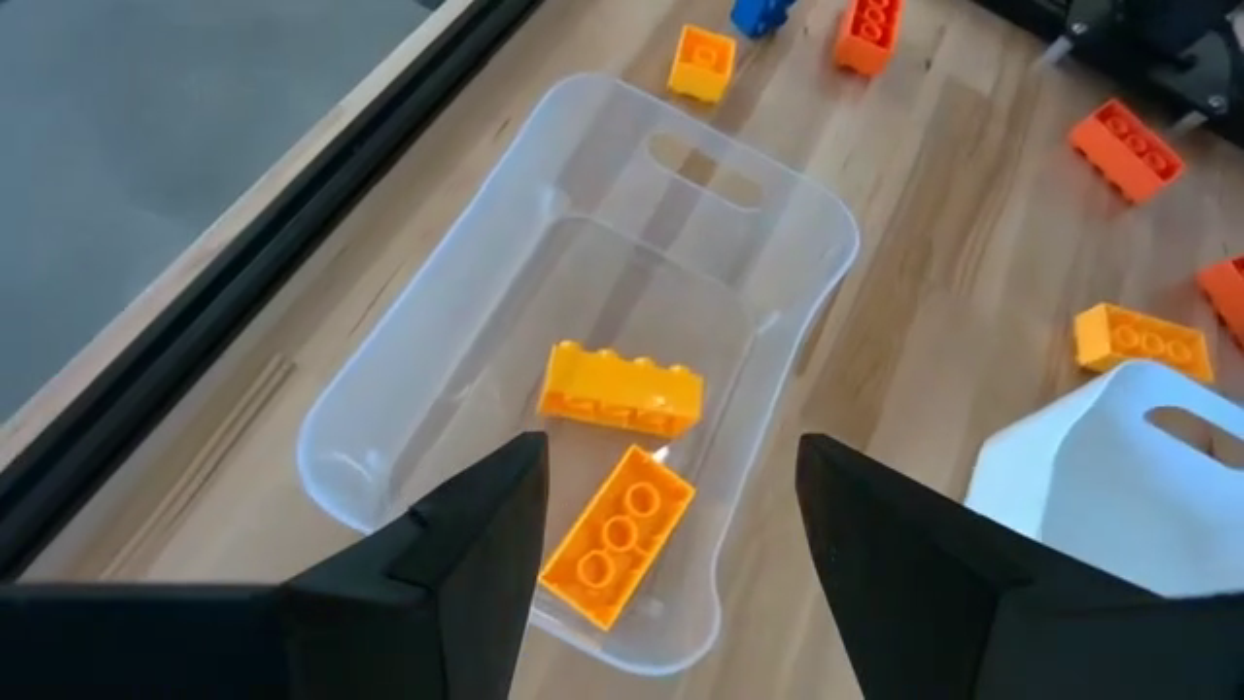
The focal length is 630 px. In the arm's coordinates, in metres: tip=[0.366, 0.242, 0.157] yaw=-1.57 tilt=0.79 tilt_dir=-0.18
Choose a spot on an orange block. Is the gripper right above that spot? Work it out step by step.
Orange block: pixel (597, 564)
Going straight down, the gripper lands at: (589, 561)
Error right in the picture ≈ 0.004 m
Error up in the picture ≈ -0.001 m
Picture right, in the arm's axes = (cos(yaw), sin(yaw)) = (cos(-1.57), sin(-1.57)) = (0.001, -1.000)
Picture up, in the arm's axes = (-sin(yaw), cos(yaw)) = (1.000, 0.001)
Move = error right · picture right + error up · picture up = 0.004 · (0.001, -1.000) + (-0.001) · (1.000, 0.001) = (-0.001, -0.004) m
Target = tip + move = (0.366, 0.242) + (-0.001, -0.004) = (0.365, 0.238) m
Length of the move = √((-0.001)² + (-0.004)²) = 0.004 m
Lined up (within 0.02 m)? 0.004 < 0.02, so yes
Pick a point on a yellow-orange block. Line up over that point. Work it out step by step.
Yellow-orange block: pixel (615, 391)
Going straight down, the gripper lands at: (589, 561)
Error right in the picture ≈ 0.009 m
Error up in the picture ≈ 0.066 m
Picture right, in the arm's axes = (cos(yaw), sin(yaw)) = (cos(-1.57), sin(-1.57)) = (0.001, -1.000)
Picture up, in the arm's axes = (-sin(yaw), cos(yaw)) = (1.000, 0.001)
Move = error right · picture right + error up · picture up = 0.009 · (0.001, -1.000) + 0.066 · (1.000, 0.001) = (0.066, -0.009) m
Target = tip + move = (0.366, 0.242) + (0.066, -0.009) = (0.432, 0.233) m
Length of the move = √(0.066² + (-0.009)²) = 0.067 m
Lined up to begin with (within 0.02 m)? 0.067 ≥ 0.02, so no
